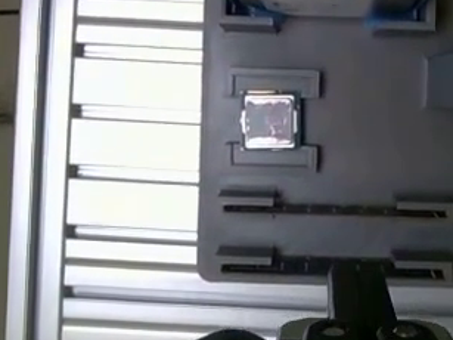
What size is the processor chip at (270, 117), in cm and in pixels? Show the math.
Physical size ≈ 3.5 cm
Edges: (270, 92), (270, 148)
Size in the image = 148 - 92 = 56 px
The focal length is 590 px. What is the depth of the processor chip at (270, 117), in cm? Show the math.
Depth = focal length * physical size / size in the image = 590 * 3.5 / 56 = 36.9 cm
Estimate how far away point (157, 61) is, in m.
0.378
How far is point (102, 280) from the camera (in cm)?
38.2
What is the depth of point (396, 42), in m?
0.372
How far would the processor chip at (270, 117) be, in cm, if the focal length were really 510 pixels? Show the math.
Depth = focal length * physical size / size in the image = 510 * 3.5 / 56 = 31.9 cm
